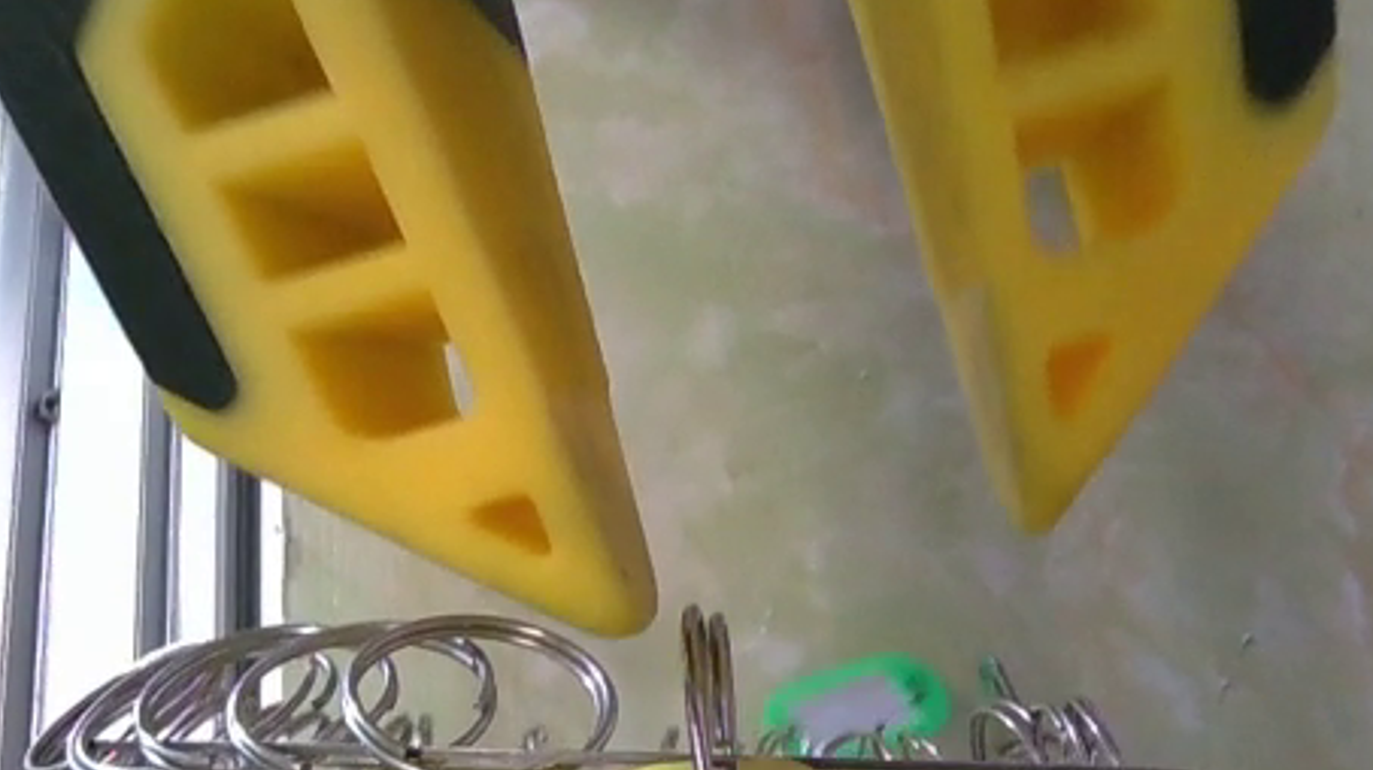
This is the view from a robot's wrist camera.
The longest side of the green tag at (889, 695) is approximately 0.042 m.
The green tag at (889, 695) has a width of 0.016 m.
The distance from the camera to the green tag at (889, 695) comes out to 0.274 m.
